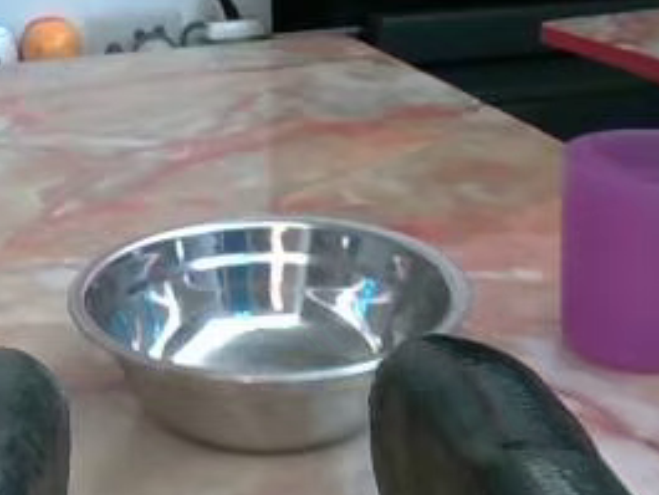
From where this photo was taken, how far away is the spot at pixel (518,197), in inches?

24.6 in

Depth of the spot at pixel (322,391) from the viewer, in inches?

13.0 in

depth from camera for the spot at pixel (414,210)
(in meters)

0.602 m

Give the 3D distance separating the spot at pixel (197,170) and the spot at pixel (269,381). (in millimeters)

379 mm

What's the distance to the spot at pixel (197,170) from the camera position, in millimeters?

680 mm

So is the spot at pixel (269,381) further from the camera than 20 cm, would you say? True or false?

true

